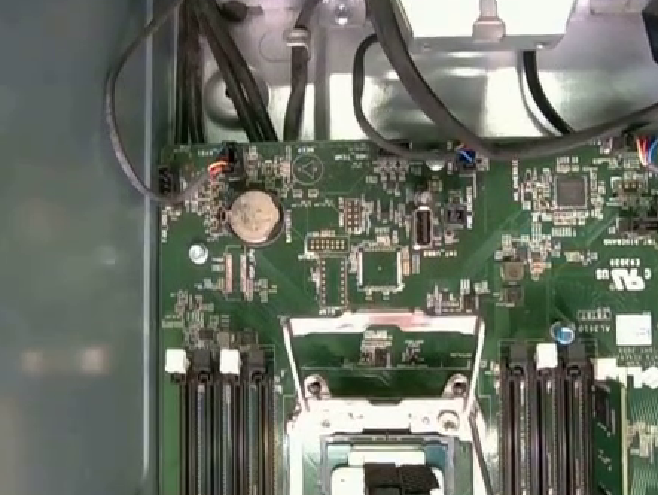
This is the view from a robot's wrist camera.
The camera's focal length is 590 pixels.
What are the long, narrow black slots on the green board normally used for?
They are normally used to hold memory modules.

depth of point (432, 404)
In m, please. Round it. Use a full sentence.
Relative to the camera, point (432, 404) sits at a depth of 0.22 meters.

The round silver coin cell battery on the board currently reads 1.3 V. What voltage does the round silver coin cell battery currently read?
The coin cell battery currently reads 1.3 V.

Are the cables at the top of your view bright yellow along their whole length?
No, the cables at the top are mostly black or dark grey.

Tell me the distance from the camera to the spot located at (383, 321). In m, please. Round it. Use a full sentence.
The camera is separated from the spot located at (383, 321) by 0.23 meters.

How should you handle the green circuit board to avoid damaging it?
Hold it by its edges and guard against static discharge.

